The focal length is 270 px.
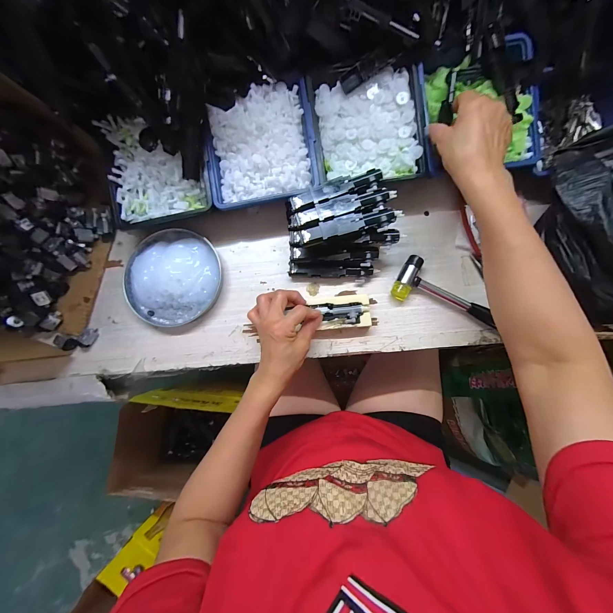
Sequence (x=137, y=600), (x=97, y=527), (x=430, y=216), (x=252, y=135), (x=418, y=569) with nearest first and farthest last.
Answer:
(x=418, y=569), (x=137, y=600), (x=252, y=135), (x=430, y=216), (x=97, y=527)

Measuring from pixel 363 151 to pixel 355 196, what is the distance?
3.31 inches

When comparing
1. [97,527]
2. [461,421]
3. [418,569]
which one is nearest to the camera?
[418,569]

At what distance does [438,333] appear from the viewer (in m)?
0.382

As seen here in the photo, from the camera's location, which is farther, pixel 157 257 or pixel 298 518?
pixel 157 257

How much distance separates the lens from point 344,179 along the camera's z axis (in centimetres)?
33.6

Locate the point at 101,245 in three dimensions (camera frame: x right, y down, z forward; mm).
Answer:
(-322, -96, 422)

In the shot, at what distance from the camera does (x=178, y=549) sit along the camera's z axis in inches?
10.86

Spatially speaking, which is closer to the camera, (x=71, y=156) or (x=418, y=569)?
(x=418, y=569)

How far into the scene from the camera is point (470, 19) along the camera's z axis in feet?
1.088

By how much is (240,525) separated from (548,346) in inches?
12.70

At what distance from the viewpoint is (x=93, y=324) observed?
0.412 meters

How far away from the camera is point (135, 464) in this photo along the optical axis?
28.61 inches

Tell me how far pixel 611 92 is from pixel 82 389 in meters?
0.854

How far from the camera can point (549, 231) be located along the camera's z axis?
0.361 metres

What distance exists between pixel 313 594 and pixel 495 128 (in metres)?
0.434

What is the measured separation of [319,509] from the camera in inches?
9.39

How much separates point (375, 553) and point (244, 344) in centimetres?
27.2

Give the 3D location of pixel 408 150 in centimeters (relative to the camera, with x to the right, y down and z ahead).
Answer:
(13.7, -20.8, 35.9)

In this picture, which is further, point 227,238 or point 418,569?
point 227,238

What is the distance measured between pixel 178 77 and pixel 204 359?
351mm

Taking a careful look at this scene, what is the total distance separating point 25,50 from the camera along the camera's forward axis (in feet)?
0.921

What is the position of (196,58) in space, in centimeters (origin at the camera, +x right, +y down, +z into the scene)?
(-13.0, -29.2, 31.7)
